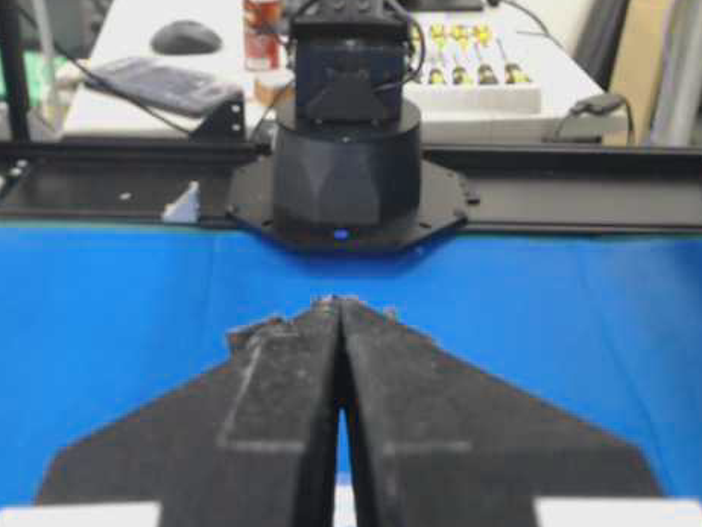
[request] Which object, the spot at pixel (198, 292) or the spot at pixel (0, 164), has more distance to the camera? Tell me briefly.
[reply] The spot at pixel (0, 164), it's more distant.
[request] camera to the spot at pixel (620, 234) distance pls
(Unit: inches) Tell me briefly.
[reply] Close to 30.0 inches.
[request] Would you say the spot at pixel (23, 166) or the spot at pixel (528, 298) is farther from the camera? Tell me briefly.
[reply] The spot at pixel (23, 166) is farther.
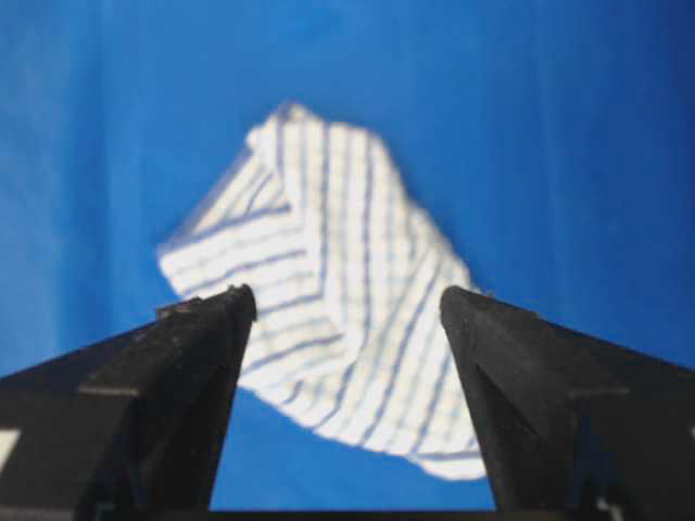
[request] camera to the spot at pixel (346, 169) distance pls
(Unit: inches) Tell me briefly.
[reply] Close to 15.5 inches.
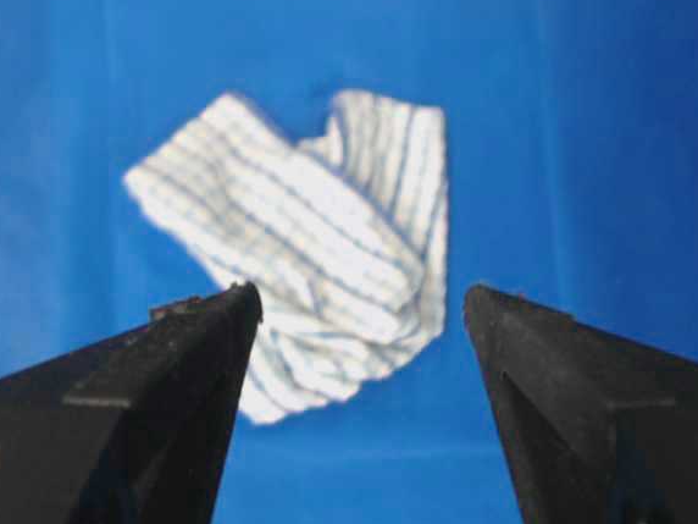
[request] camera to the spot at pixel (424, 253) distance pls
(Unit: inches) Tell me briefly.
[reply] Close to 18.6 inches.
